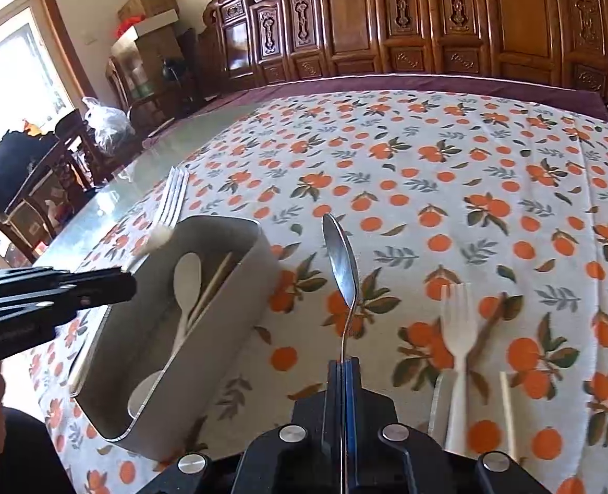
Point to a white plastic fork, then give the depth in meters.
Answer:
(459, 325), 0.200 meters

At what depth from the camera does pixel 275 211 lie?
1.225 feet

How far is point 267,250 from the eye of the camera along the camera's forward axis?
26.2 cm

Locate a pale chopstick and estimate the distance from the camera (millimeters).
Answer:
[508,413], 144 millimeters

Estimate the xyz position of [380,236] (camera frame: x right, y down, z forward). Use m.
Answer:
(0.070, -0.011, 0.290)

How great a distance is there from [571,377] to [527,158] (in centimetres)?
28.5

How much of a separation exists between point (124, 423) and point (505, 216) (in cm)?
40.2

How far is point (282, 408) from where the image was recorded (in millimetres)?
198

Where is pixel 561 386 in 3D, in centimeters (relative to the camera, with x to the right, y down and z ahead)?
(16.2, 8.4, 14.0)

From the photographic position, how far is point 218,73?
1760mm

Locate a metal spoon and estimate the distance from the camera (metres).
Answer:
(339, 262), 0.160 metres

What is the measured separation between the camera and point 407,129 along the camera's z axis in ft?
1.457

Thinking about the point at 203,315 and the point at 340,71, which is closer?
the point at 203,315

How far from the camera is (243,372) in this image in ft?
0.751

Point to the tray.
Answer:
(219, 320)

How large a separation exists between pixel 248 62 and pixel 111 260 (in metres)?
1.549

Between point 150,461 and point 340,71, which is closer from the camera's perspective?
point 150,461

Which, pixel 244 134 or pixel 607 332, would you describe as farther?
pixel 244 134

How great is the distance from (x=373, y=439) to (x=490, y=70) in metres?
1.272

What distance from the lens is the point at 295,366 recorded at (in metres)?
0.220

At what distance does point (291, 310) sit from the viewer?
259mm

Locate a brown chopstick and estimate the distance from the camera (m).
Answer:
[490,325], 0.192 m

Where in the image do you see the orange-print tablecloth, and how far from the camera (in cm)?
(552, 252), 21.5 cm
